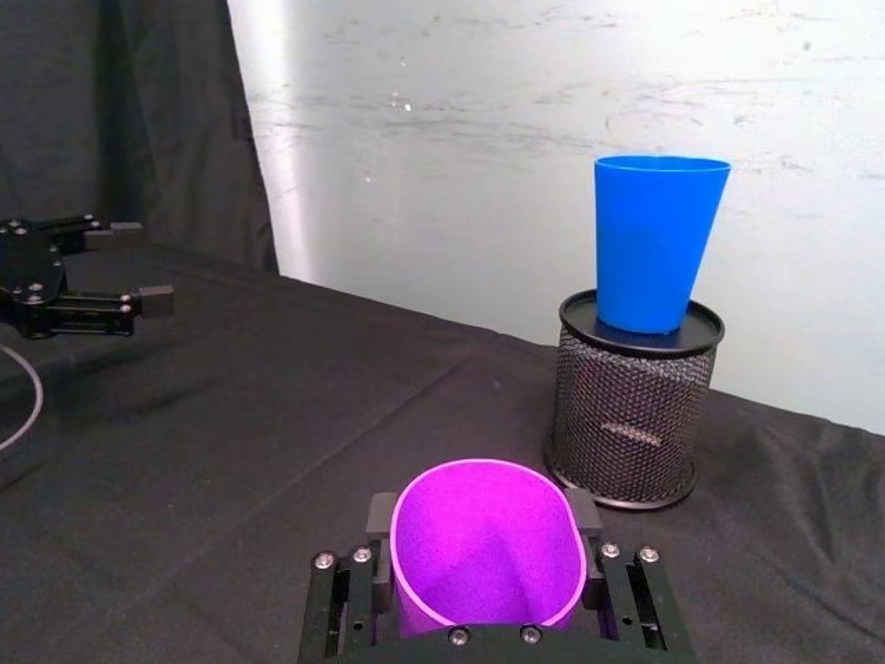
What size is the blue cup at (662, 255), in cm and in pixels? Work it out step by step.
Real size ≈ 9.4 cm
Edges: (662, 157), (662, 332)
Size in the image = 332 − 157 = 175 px
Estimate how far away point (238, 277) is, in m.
0.646
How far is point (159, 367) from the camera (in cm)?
44.2
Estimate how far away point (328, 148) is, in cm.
92.3
